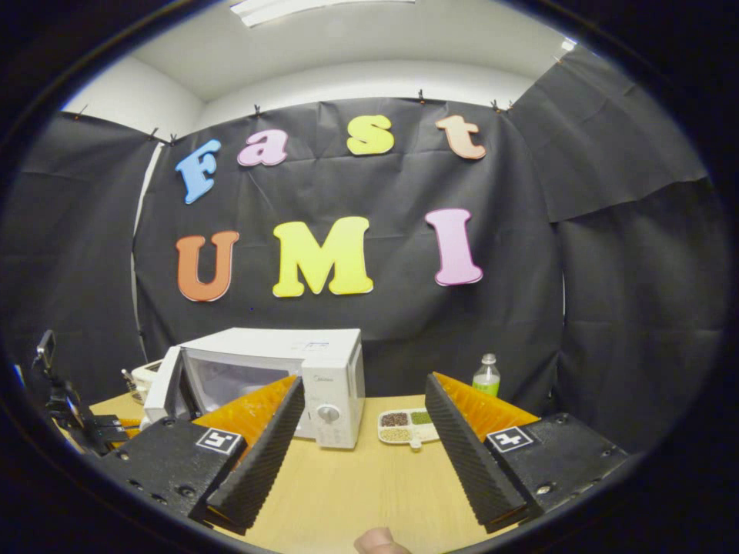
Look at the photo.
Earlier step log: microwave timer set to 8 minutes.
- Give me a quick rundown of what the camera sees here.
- A two-jaw gripper with black and orange fingers is over a light wooden table with a white microwave, a divided tray and a clear bottle with a green label. Behind it, black cloth covers the walls and colorful letters spell "Fast UMI". A bit of someone's finger or hand shows at the bottom edge.
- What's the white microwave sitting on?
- The microwave is on the light wooden table.
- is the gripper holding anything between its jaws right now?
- No, the jaws are open with nothing gripped between them.
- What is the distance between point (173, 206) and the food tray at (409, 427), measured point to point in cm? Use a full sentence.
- Point (173, 206) and the food tray at (409, 427) sit about 130.2cm from each other.
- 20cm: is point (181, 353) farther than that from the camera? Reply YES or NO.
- YES
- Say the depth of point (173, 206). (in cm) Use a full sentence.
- The z-distance from the camera to point (173, 206) is 80.7cm.
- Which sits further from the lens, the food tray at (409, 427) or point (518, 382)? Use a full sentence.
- Given point (518, 382) and the food tray at (409, 427), the farther one from the lens is point (518, 382).
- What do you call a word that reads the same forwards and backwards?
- A palindrome
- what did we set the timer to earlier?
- The timer was set to 8 minutes.
